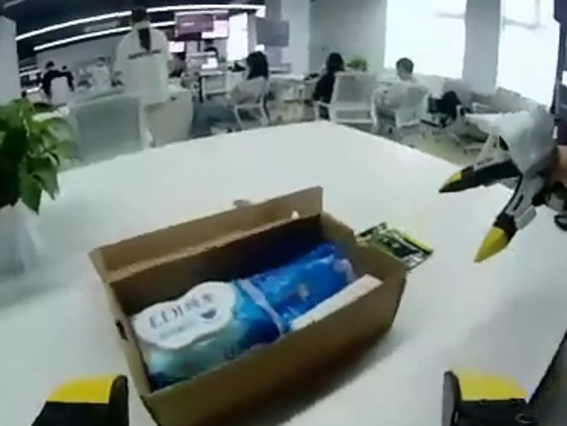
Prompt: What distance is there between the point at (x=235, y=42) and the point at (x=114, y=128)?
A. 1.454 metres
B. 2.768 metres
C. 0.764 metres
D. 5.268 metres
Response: D. 5.268 metres

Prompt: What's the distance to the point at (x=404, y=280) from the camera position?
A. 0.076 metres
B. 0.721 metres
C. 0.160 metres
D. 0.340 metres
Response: D. 0.340 metres

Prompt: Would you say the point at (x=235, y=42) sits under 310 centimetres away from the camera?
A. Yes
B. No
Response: B. No

